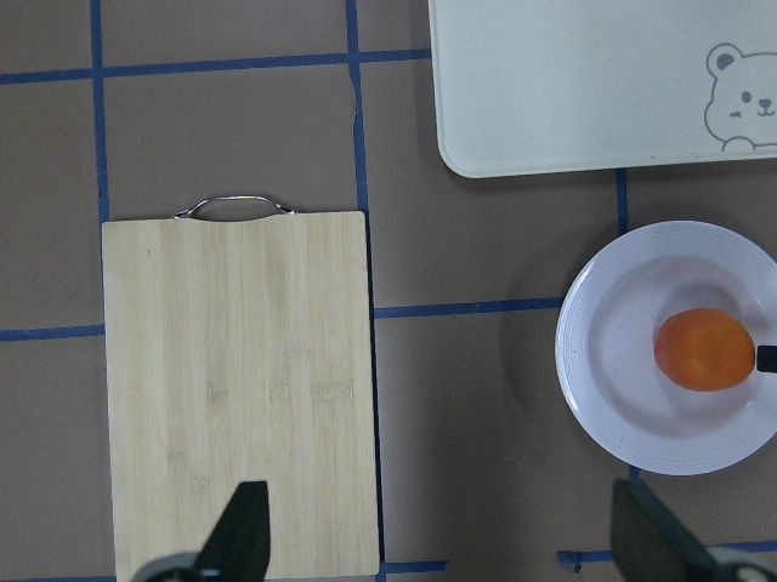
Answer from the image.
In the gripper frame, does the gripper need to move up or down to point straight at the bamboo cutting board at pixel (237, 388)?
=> Down.
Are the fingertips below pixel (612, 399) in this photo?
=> Yes.
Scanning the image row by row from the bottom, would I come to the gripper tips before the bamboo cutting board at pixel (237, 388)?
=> Yes.
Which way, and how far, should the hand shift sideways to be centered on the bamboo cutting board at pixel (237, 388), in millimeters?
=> Left 157 mm.
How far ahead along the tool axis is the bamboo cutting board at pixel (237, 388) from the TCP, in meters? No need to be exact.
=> 0.35 m.
